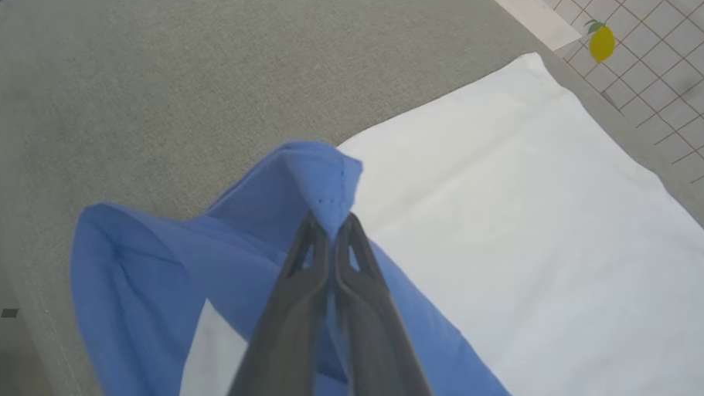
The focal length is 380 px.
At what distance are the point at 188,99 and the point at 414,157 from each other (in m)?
0.174

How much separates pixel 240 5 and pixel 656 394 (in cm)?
41.6

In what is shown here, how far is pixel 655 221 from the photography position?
1.036 ft

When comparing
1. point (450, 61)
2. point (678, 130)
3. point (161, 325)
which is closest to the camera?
point (161, 325)

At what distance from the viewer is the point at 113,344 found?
19.2cm

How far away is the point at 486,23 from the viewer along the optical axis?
390 mm

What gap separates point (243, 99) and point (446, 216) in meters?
0.171

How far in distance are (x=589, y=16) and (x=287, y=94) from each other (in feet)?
2.487

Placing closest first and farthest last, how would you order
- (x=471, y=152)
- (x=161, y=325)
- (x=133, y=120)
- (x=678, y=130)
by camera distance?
(x=161, y=325)
(x=133, y=120)
(x=471, y=152)
(x=678, y=130)

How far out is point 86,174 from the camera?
0.247m

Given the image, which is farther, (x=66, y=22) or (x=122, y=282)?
(x=66, y=22)

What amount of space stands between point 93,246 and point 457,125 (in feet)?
0.876

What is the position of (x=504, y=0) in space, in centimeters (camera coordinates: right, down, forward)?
(31.3, -40.7, 79.7)

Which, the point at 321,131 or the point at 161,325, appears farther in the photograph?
the point at 321,131

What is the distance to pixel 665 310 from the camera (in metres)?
0.279

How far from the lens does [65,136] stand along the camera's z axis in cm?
25.4

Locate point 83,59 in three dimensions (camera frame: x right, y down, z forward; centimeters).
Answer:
(-21.1, -10.9, 27.7)

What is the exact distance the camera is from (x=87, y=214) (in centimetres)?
20.4

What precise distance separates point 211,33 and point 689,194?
431 mm

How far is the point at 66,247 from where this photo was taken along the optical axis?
0.231 m

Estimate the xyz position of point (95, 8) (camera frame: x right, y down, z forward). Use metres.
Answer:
(-0.218, -0.162, 0.299)

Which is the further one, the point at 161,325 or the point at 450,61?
the point at 450,61

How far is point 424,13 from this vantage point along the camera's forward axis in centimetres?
37.0
